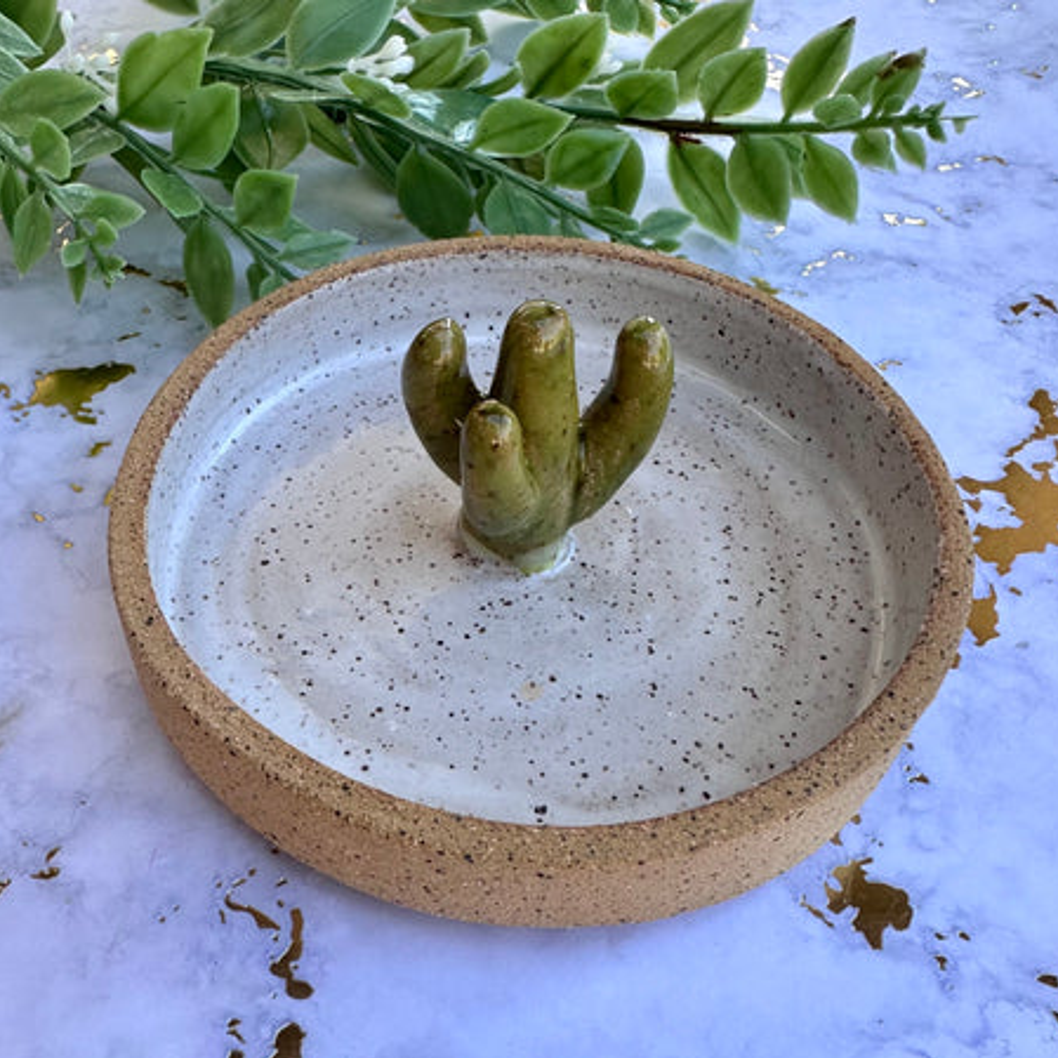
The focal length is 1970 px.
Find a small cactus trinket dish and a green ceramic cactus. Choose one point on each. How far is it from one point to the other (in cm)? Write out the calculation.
Small cactus trinket dish: pixel (526, 606), depth ≈ 26.8 cm
Green ceramic cactus: pixel (536, 427), depth ≈ 25.3 cm
Difference in the image plane ≈ 2.3 cm
Depth difference = 26.8 - 25.3 = 1.5 cm
Straight-line distance = √(difference in the image plane² + depth difference²) = √(2.3² + 1.5²) = 2.7 cm
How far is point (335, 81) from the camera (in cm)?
31.5
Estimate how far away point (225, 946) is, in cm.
24.3
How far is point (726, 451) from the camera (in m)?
0.292
